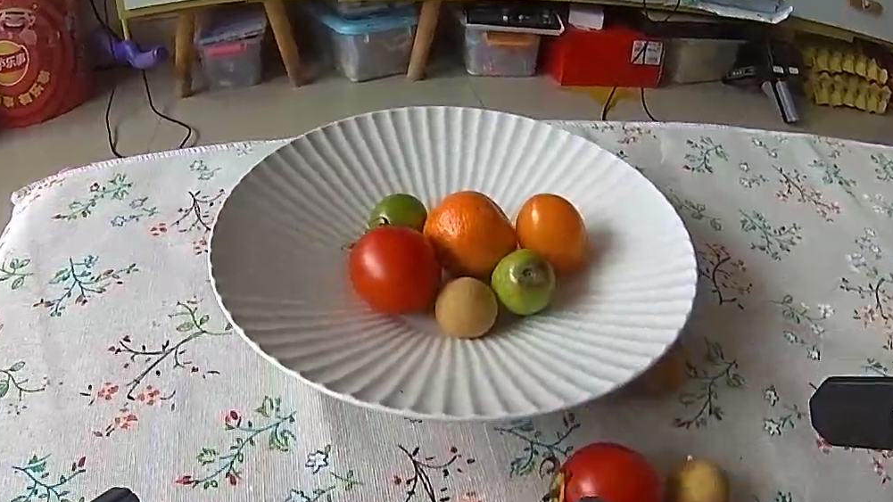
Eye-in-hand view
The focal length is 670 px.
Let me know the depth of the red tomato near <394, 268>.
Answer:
Approx. 26.7 centimetres
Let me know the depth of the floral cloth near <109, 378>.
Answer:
Approx. 27.9 centimetres
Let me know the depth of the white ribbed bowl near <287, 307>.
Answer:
Approx. 26.3 centimetres
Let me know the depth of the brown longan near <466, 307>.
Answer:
Approx. 26.4 centimetres
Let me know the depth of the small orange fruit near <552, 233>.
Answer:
Approx. 27.0 centimetres
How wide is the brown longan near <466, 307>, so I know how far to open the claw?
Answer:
Approx. 2.6 centimetres
